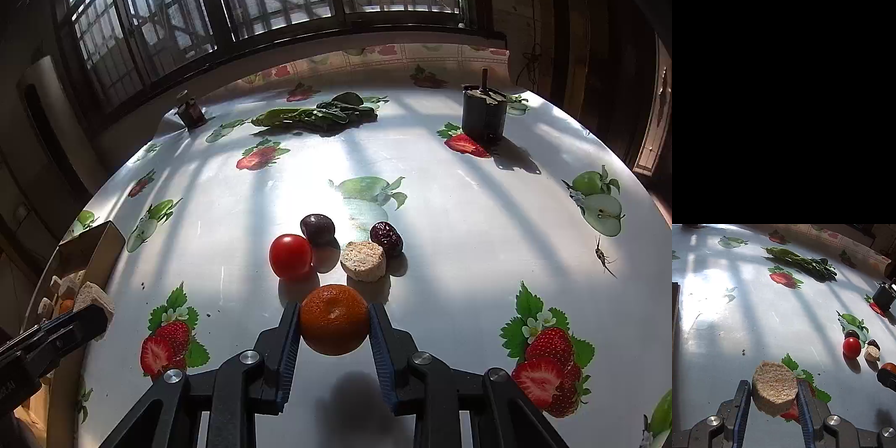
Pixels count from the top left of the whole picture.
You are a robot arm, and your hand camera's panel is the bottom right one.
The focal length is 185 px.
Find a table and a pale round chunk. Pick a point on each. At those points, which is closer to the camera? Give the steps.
Table: at (762, 320), depth ≈ 26.1 cm
Pale round chunk: at (774, 390), depth ≈ 10.3 cm
Compare the depths: 10.3 < 26.1
Closer to the camera: pale round chunk
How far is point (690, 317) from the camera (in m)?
0.226
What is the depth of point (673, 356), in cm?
18.3
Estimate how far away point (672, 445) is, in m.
0.061
